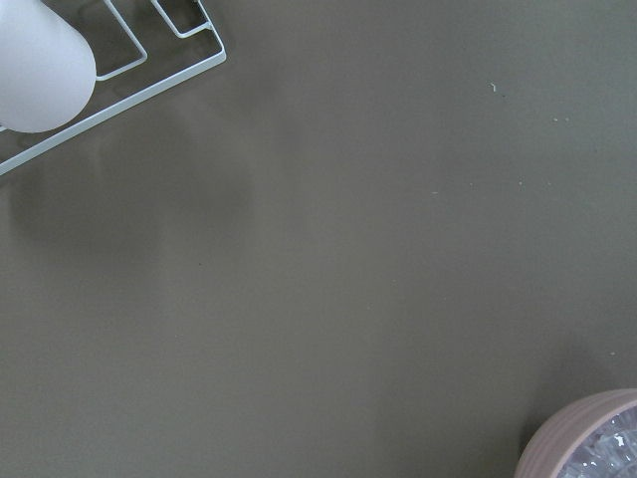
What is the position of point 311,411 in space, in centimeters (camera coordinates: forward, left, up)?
(36.3, 0.6, -13.3)

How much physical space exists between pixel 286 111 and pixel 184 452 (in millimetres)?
279

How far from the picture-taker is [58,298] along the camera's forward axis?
0.354 metres

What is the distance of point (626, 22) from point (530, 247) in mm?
220

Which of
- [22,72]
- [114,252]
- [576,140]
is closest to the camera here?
[22,72]

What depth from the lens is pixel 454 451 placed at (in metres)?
0.370

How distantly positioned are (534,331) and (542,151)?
0.150m

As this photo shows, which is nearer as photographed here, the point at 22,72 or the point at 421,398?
the point at 22,72

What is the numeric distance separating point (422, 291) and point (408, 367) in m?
0.062

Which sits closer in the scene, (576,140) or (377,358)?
(377,358)

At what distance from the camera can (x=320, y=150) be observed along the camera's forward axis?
1.232 feet

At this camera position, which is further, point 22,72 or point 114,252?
point 114,252

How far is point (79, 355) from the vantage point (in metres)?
0.352

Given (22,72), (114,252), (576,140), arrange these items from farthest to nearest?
(576,140), (114,252), (22,72)

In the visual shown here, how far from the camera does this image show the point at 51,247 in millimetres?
355

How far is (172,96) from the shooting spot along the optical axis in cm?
36.9

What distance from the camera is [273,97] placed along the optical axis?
37.5cm

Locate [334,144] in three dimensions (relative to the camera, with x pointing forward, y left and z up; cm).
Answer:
(37.7, -1.3, 7.9)

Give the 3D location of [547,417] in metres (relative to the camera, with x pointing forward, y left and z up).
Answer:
(0.377, -0.187, -0.144)

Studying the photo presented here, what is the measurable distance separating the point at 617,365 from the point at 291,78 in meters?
0.360

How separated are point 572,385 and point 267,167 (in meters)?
0.307

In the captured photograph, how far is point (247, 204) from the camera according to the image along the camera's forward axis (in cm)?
36.9

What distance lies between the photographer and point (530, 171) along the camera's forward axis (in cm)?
38.8
